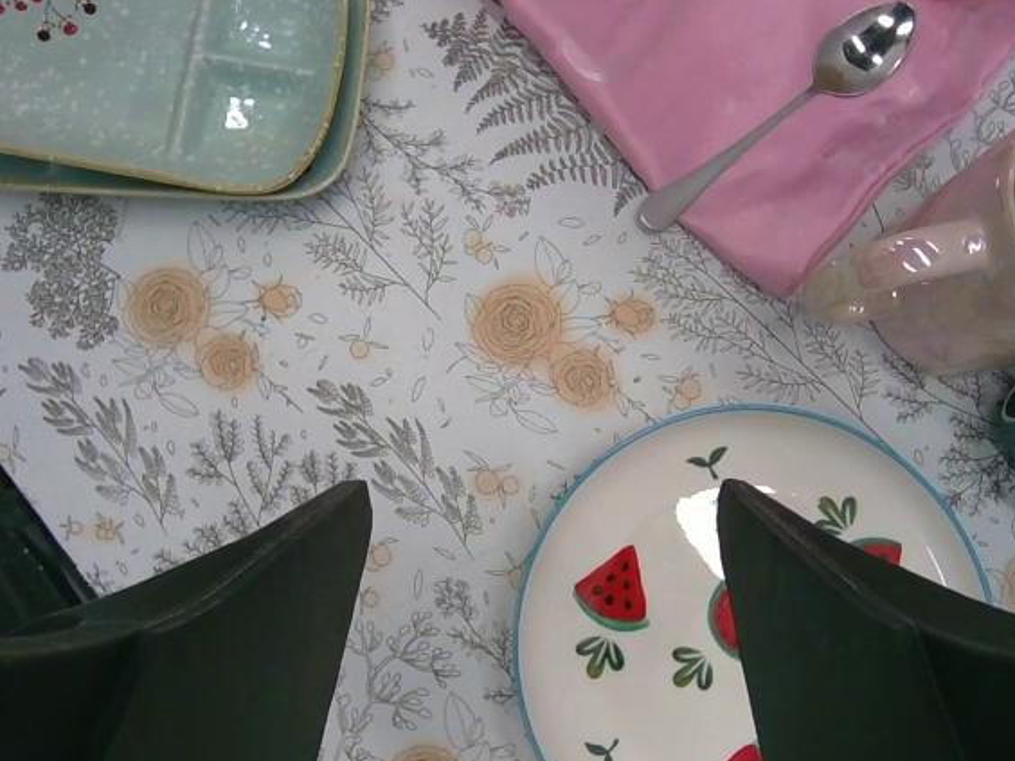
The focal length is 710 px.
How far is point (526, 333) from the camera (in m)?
0.343
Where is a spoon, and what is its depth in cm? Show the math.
Pixel: (861, 53)
Opposite edges: (639, 211), (915, 14)
Apparent span = √((915 − 639)² + (211 − 14)²) = 339 px
Actual span ≈ 16.7 cm
Depth = focal length × actual span / apparent span = 710 × 16.7 / 339 = 35.0 cm
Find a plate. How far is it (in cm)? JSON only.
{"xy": [632, 691], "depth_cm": 30.8}
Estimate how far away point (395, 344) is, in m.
0.342
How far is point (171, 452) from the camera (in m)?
0.336
